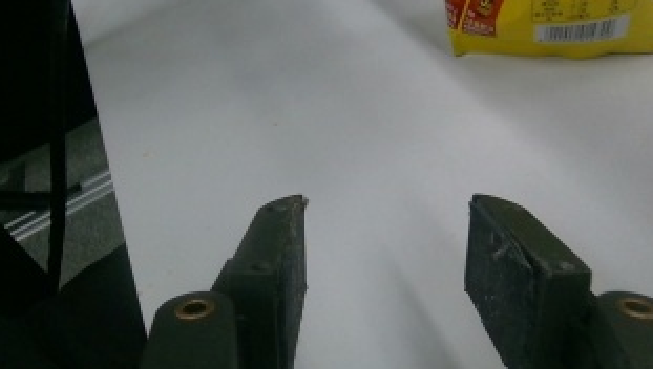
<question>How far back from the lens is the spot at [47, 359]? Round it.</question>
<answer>23 centimeters</answer>
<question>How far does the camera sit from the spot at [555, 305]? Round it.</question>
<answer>7 centimeters</answer>
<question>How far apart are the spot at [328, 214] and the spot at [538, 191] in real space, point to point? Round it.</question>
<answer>8 centimeters</answer>
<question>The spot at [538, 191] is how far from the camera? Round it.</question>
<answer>16 centimeters</answer>
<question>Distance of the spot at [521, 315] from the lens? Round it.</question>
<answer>7 centimeters</answer>
